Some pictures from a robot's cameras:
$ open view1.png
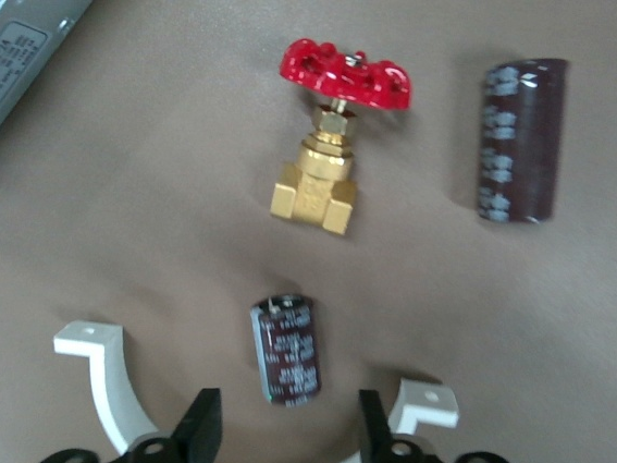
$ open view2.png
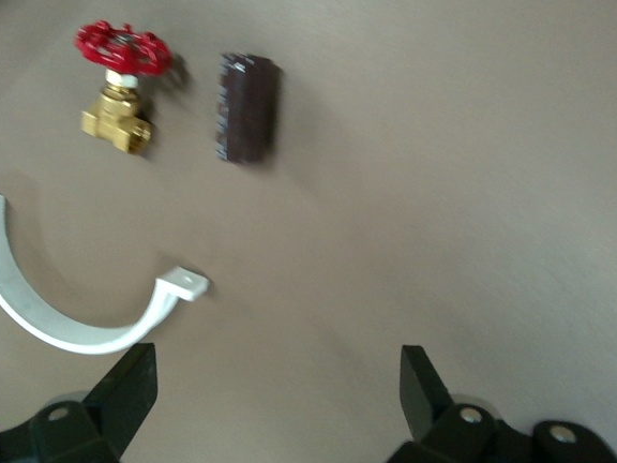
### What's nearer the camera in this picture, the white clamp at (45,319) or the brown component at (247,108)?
the brown component

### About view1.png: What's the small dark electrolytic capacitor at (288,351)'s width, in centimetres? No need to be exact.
about 3 cm

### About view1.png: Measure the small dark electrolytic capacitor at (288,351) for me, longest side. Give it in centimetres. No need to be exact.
about 5 cm

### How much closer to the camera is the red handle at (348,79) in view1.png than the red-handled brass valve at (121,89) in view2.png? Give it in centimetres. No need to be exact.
10 cm

